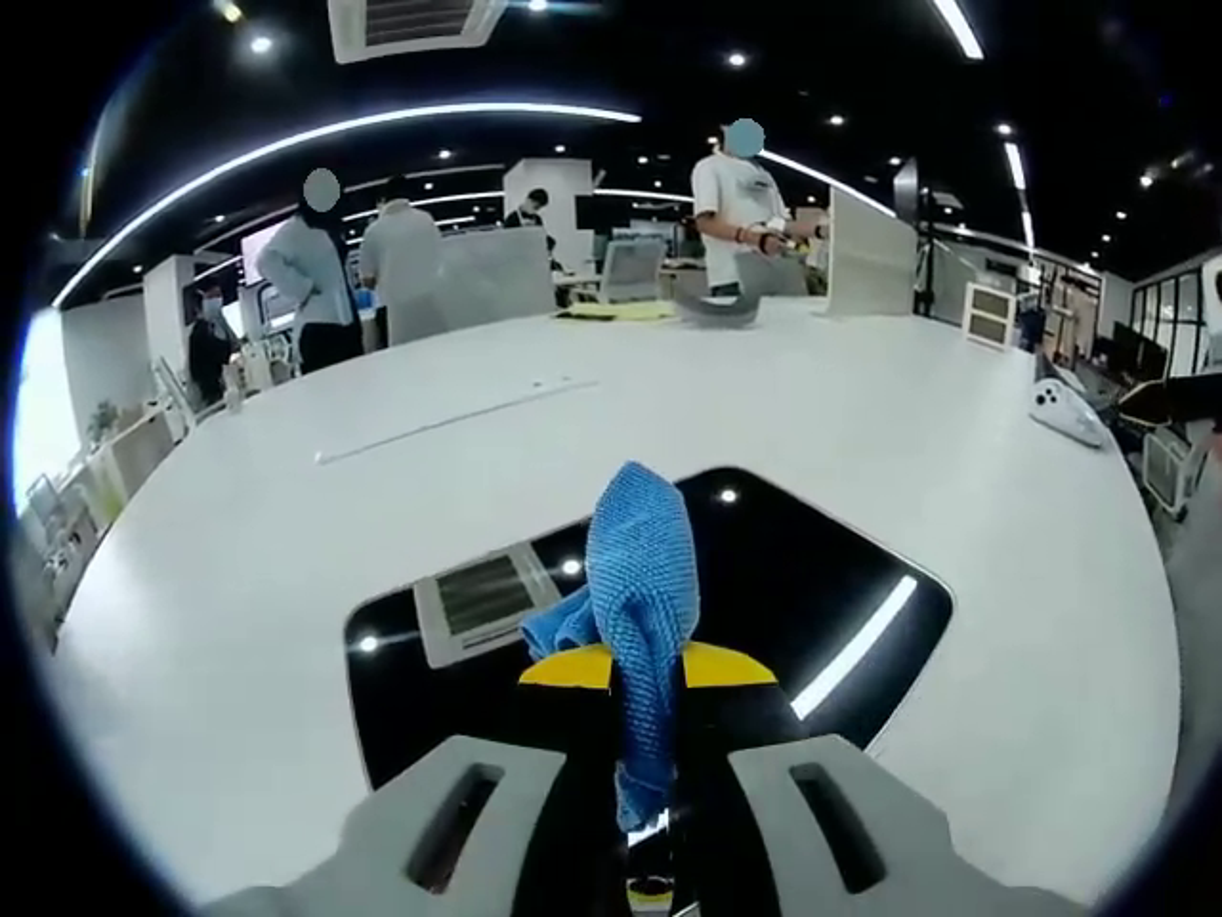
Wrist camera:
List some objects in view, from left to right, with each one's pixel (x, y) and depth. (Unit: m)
1. black computer monitor: [598, 214], 3.519 m
2. gray office chair: [631, 268], 2.456 m
3. yellow cloth: [650, 310], 0.894 m
4. black glossy tablet: [846, 625], 0.133 m
5. black computer monitor: [907, 180], 1.195 m

